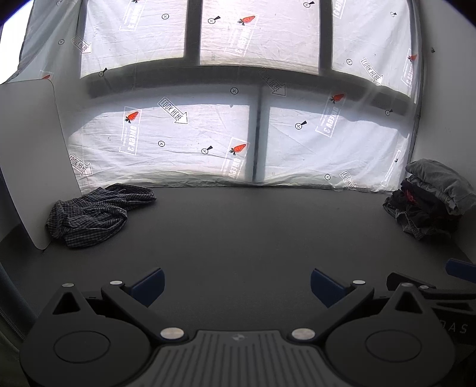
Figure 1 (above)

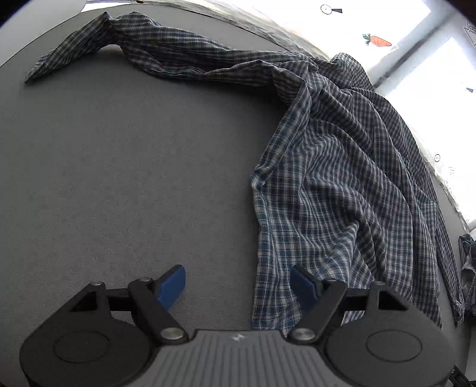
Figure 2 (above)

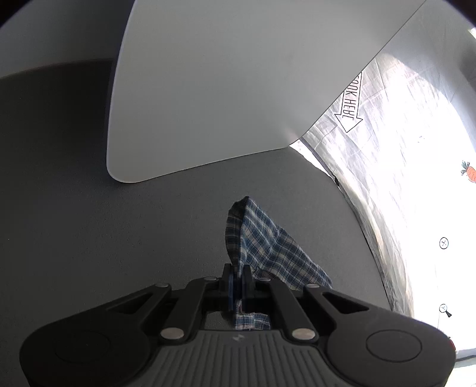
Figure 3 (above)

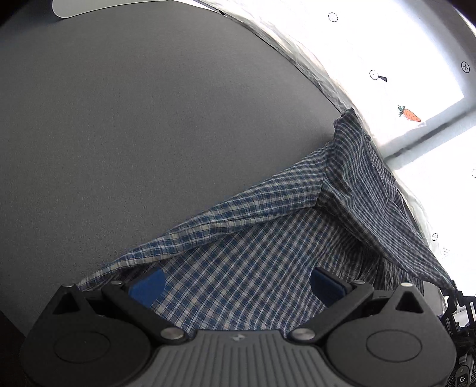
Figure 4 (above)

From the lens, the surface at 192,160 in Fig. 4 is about 23 centimeters away.
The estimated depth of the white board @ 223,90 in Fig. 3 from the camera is 20 centimeters.
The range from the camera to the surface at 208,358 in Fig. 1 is 5 centimeters.
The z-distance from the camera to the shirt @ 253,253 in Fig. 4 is 23 centimeters.
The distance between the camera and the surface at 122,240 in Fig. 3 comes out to 21 centimeters.
